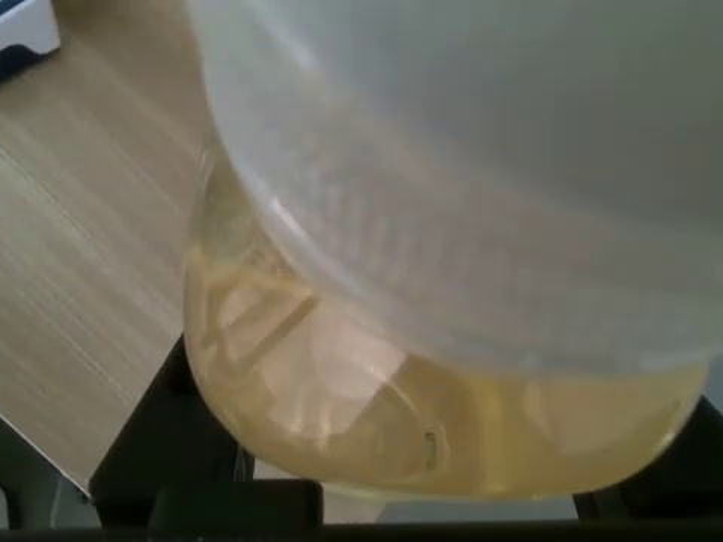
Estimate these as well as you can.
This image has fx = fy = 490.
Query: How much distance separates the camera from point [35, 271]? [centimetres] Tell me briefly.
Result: Point [35, 271] sits 38.0 cm from the camera.
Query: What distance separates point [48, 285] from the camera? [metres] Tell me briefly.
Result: Looking through the camera, point [48, 285] is about 0.381 m away.
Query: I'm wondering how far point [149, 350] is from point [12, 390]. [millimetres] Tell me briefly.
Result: The distance from point [12, 390] to point [149, 350] is 96 mm.
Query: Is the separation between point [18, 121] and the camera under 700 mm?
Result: Yes.
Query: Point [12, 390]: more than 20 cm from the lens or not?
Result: Yes.
